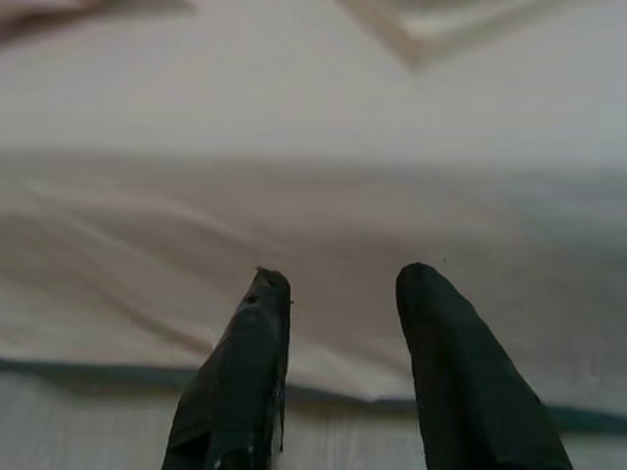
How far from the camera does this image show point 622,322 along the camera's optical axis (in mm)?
246

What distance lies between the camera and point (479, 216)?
0.688 feet

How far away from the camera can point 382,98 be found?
20.8cm

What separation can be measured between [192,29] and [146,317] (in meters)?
0.168

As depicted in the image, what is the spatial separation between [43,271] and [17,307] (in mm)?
49

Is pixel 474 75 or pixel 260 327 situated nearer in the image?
pixel 260 327

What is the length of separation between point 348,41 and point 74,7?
14.4 centimetres

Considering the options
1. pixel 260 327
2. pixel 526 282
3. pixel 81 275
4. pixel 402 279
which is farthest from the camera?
pixel 81 275

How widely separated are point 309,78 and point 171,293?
0.462 feet

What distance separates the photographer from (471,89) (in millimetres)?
206

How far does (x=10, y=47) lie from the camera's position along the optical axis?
0.239 m

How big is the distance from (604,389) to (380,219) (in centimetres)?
19.0

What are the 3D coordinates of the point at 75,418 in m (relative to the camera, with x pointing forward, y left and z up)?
(0.561, 0.277, -0.214)

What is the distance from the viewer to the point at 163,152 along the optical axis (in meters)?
0.213

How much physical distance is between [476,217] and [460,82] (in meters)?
0.056

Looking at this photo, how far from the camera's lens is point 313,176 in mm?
210

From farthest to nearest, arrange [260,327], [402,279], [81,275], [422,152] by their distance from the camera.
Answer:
[81,275] > [422,152] > [402,279] > [260,327]

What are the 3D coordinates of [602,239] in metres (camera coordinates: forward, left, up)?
(0.208, -0.119, -0.002)

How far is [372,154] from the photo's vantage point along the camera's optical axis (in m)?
0.204

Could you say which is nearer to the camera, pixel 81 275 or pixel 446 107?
pixel 446 107

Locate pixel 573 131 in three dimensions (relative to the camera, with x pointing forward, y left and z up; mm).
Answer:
(195, -100, 40)

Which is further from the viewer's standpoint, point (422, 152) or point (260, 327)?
point (422, 152)

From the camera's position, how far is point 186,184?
0.717 feet
